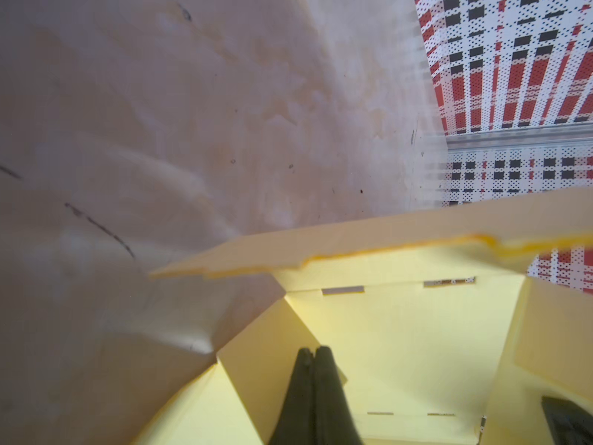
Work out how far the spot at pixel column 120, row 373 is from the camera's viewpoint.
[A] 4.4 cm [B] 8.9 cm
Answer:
B
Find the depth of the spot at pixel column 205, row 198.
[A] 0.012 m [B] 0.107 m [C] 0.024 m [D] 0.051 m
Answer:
B
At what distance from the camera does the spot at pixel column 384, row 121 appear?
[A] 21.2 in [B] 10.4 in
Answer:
B
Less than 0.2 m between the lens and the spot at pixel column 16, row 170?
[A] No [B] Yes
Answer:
B
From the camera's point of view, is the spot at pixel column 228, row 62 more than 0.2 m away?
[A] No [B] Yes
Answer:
A
